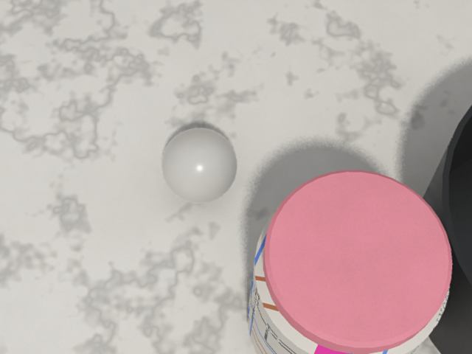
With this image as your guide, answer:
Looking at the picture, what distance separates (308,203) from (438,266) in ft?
0.203

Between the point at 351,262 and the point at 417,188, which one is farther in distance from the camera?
the point at 417,188

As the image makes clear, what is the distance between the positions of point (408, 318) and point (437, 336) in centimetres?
10.5

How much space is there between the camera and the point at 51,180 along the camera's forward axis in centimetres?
50.6

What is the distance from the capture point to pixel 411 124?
527 millimetres

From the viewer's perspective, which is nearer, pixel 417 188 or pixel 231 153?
pixel 231 153

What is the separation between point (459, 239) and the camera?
1.613ft

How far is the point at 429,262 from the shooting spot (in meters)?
0.372

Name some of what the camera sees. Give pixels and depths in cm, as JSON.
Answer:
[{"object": "ball", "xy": [199, 165], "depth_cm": 46.7}]

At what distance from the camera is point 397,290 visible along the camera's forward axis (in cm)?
36.7

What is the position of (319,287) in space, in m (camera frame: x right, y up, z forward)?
(0.036, -0.047, 0.366)

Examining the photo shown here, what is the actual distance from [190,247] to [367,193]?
0.139 m

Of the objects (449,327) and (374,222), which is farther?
(449,327)

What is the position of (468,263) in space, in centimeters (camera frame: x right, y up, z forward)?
(13.1, -4.9, 48.6)

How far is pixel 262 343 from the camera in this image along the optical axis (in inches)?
16.91

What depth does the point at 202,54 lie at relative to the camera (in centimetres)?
54.4

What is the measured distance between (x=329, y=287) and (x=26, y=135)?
235 mm

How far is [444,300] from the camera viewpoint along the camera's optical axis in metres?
0.385
